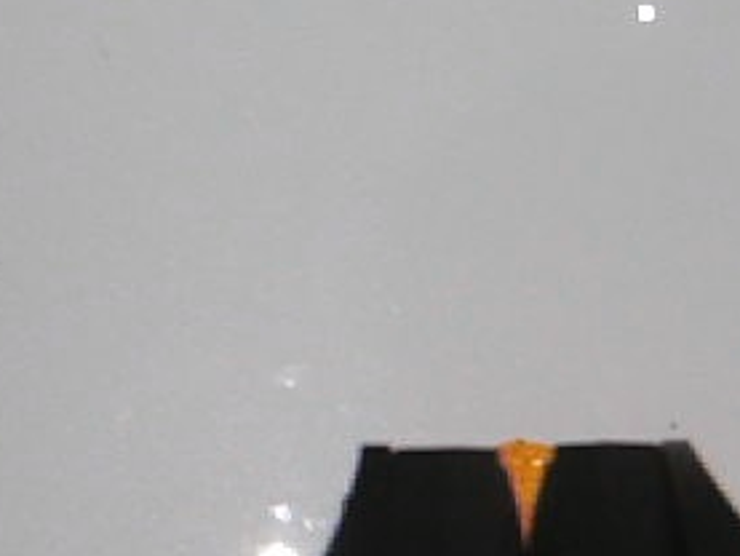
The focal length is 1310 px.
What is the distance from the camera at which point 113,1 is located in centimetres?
65.2

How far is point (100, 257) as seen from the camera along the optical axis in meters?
0.531

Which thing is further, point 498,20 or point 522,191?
point 498,20

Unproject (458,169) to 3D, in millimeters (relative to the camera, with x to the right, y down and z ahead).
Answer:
(36, -44, 532)

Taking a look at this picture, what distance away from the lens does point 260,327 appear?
0.492 metres

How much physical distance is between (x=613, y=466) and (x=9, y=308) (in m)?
0.437

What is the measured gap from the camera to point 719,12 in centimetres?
57.3

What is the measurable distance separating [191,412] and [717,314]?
18.7 cm

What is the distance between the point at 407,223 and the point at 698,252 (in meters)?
0.114

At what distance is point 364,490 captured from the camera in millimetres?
111

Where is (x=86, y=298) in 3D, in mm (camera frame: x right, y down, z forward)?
(-107, 7, 518)

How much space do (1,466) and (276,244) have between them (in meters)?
0.126

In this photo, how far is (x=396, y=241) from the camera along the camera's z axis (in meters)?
0.510

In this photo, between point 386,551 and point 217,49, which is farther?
point 217,49

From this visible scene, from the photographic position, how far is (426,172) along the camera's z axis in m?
0.534

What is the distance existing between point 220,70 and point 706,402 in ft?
0.917

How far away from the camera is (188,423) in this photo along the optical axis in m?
0.468

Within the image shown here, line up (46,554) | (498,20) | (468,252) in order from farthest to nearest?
(498,20)
(468,252)
(46,554)

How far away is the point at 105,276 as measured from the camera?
524 mm

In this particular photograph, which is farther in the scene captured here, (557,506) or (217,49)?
(217,49)

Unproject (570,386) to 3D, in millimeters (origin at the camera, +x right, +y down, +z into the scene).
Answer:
(68, 37, 449)

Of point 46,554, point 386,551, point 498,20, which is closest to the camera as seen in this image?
point 386,551

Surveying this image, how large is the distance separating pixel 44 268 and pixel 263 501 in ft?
0.494
